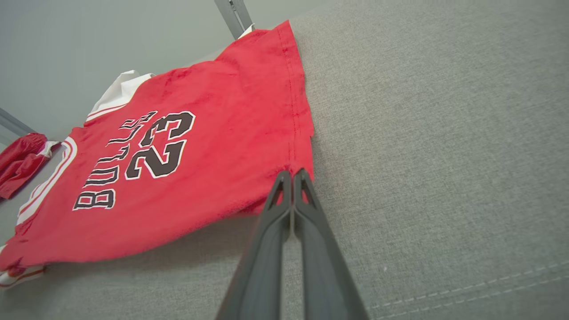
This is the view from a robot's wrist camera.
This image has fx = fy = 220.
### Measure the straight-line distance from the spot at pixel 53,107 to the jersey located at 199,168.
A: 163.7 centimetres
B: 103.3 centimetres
B

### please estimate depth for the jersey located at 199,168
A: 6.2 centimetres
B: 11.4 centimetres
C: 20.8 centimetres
C

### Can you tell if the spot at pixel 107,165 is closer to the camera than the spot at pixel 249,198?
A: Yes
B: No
B

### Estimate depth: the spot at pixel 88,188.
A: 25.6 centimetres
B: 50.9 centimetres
A

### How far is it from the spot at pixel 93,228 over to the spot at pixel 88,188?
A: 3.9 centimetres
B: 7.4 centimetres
B

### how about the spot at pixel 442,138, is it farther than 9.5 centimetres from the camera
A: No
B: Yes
B

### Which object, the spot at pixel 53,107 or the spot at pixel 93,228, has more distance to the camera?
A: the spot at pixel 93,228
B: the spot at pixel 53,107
B

